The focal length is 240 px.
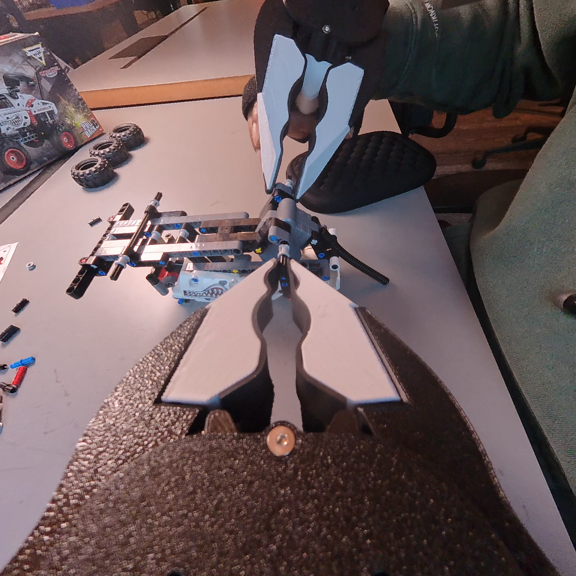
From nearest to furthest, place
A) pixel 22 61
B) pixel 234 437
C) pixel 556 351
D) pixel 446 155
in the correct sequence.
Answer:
pixel 234 437, pixel 556 351, pixel 22 61, pixel 446 155

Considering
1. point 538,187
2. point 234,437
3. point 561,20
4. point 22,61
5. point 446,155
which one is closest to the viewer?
point 234,437

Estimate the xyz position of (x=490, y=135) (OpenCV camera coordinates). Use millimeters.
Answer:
(1325, -998, 1584)

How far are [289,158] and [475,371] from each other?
0.349 meters

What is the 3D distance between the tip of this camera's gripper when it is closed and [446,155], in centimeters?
187.6

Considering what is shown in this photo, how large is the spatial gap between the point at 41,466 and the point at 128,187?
0.348 meters

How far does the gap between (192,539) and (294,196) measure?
0.180 metres

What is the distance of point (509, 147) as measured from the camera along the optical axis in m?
1.319

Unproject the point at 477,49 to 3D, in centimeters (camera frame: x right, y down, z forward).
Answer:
(19.7, -24.8, 25.1)

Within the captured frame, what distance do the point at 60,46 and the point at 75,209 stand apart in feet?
11.169

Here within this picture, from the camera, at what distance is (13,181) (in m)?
0.403

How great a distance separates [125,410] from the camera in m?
0.061

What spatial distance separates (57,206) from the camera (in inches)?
14.06

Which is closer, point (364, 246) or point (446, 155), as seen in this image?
point (364, 246)

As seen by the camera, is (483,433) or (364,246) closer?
(483,433)

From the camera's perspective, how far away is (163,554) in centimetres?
3.8

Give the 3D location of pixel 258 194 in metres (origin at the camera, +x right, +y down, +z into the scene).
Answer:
(-0.040, -0.126, 0.326)

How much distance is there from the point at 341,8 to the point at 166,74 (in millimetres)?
592

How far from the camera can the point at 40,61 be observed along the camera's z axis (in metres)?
0.383

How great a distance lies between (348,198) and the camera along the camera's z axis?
0.922 ft

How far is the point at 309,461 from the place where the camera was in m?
0.049

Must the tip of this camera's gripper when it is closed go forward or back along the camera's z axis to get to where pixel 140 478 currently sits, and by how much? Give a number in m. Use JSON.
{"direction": "back", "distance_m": 0.106}

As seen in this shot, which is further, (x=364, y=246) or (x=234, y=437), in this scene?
(x=364, y=246)

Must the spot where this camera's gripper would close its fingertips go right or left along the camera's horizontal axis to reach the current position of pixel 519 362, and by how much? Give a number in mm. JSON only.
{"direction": "right", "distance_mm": 157}

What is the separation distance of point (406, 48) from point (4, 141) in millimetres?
578

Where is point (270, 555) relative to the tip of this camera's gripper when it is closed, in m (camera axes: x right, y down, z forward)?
(-0.003, 0.057, -0.115)

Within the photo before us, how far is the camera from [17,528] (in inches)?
6.00
